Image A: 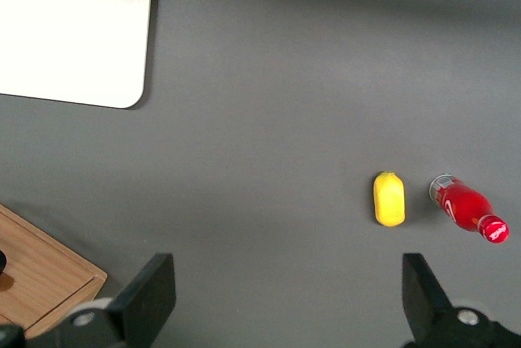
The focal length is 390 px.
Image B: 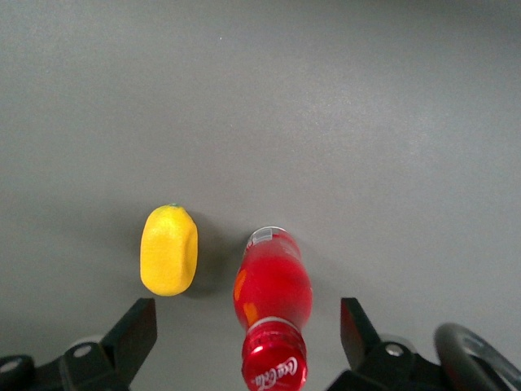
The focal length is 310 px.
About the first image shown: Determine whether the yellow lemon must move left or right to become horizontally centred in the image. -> left
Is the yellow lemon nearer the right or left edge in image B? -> left
